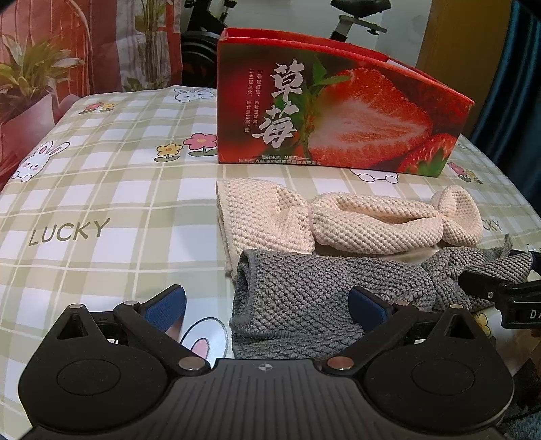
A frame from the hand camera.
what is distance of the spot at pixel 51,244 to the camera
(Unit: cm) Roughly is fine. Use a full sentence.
The spot at pixel 51,244 sits 16cm from the camera.
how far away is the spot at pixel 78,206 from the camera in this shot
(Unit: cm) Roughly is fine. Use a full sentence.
Seen from the camera, the spot at pixel 78,206 lies at a depth of 19cm.
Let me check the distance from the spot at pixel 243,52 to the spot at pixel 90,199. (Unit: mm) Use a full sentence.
The Euclidean distance from the spot at pixel 243,52 to the spot at pixel 90,199 measures 195mm.
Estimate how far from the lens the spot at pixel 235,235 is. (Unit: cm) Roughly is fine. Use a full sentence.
The estimated depth of the spot at pixel 235,235 from the camera is 16cm.
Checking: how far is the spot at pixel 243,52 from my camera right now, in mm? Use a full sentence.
Looking through the camera, the spot at pixel 243,52 is about 172mm away.
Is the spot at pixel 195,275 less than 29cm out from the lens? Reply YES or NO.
YES
